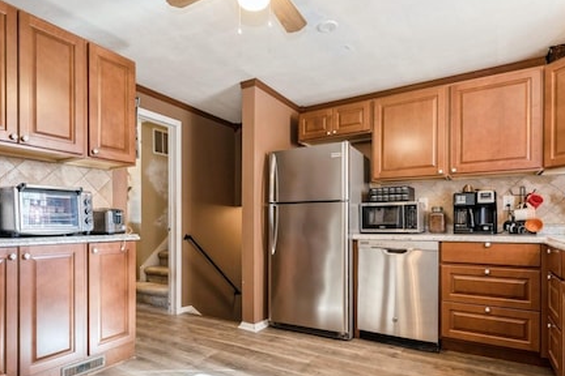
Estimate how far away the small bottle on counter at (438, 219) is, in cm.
321.9
